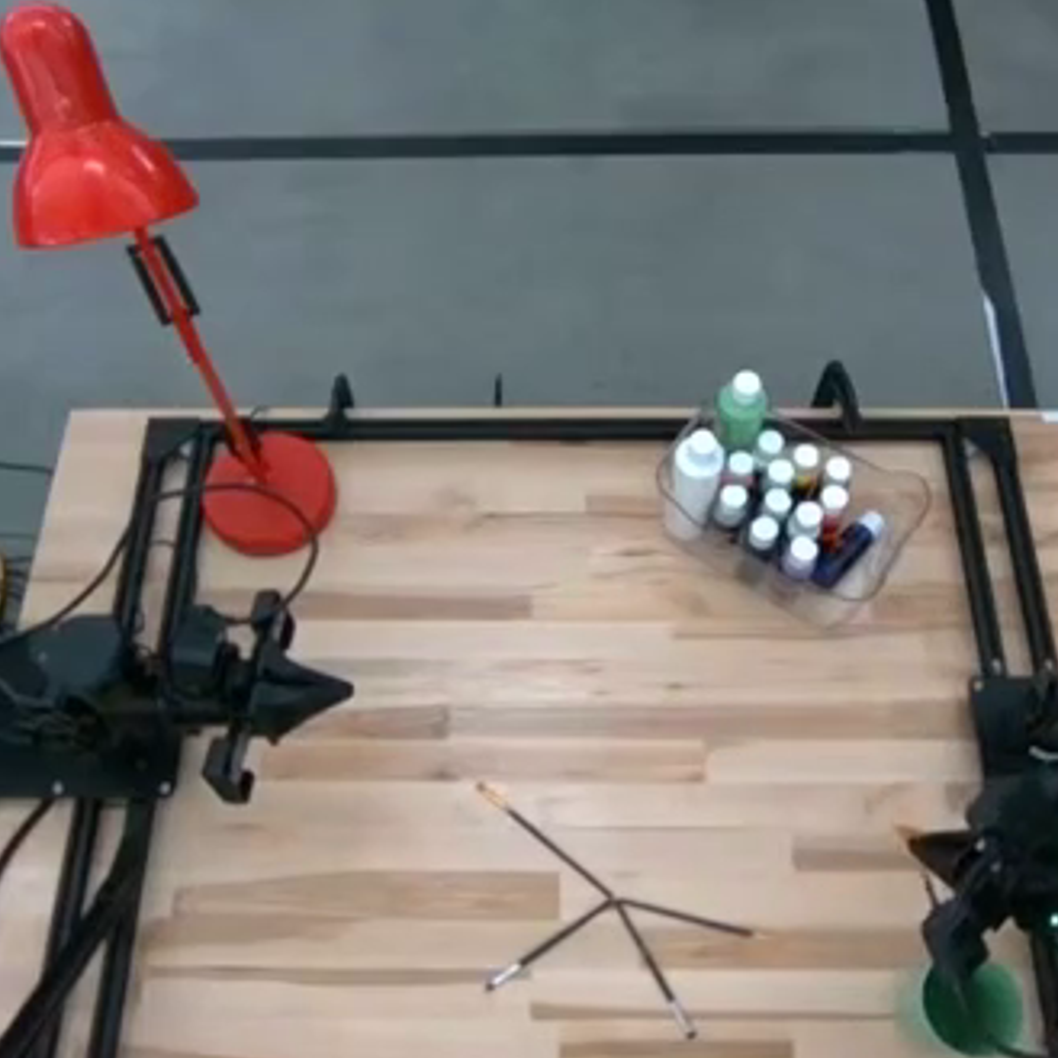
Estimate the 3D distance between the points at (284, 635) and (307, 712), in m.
0.100
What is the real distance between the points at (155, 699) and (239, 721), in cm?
7.1
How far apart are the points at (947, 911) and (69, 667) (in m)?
0.650
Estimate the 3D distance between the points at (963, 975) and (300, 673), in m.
0.539
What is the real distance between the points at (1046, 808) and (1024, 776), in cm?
2.7
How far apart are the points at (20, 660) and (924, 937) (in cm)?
72.8
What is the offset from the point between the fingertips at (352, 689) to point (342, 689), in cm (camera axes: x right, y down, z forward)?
-0.7, -0.1, -0.6
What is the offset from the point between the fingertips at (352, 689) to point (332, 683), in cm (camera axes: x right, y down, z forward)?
-1.5, -0.6, -0.3
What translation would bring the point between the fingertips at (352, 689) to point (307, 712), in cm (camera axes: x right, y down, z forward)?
-3.8, 1.9, 0.3
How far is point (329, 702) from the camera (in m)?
0.836
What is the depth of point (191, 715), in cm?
82.9
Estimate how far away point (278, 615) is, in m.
0.889
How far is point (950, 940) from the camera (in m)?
0.675
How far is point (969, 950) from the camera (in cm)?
68.3
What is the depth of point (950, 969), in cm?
68.4
